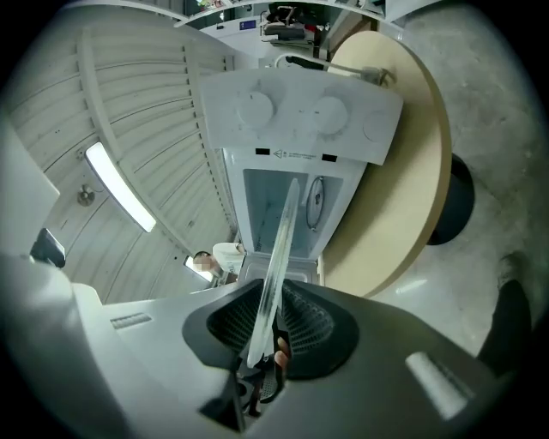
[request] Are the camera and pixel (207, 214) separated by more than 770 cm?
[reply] No
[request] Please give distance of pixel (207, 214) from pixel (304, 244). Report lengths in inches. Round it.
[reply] ~148 in
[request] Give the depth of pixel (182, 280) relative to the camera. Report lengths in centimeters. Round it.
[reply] 265 cm from the camera.
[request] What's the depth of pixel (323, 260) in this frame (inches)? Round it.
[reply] Around 16 in.
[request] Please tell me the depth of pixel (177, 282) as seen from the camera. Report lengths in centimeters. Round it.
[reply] Roughly 248 cm from the viewpoint.
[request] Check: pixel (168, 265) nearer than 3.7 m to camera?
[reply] Yes
